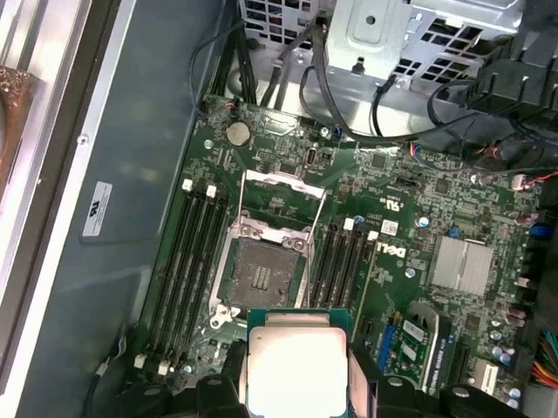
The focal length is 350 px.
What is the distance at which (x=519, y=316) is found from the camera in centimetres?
28.5

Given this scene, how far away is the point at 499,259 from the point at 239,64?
0.940 feet

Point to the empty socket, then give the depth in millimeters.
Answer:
[262, 275], 291 millimeters

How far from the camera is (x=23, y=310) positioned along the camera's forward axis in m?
0.144

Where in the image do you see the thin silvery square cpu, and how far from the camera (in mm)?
[296, 362], 149 mm

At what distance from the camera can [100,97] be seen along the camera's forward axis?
14.8 centimetres

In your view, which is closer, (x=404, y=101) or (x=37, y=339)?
(x=37, y=339)

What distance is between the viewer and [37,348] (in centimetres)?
14.9

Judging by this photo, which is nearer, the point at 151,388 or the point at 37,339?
the point at 151,388

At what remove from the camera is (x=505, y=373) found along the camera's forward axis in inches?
11.16

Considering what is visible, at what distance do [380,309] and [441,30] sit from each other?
0.715 feet

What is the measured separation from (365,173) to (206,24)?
17.8 cm

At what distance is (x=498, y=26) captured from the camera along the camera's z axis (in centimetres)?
22.4

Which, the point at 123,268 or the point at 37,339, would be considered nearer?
the point at 37,339

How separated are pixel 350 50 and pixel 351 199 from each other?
0.122 metres

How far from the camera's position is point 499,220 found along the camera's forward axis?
294 mm

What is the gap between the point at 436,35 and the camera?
0.245 meters

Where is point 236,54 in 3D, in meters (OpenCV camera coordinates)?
(-0.038, -0.149, 0.320)

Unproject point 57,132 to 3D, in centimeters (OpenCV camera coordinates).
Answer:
(-9.5, -3.5, 14.7)
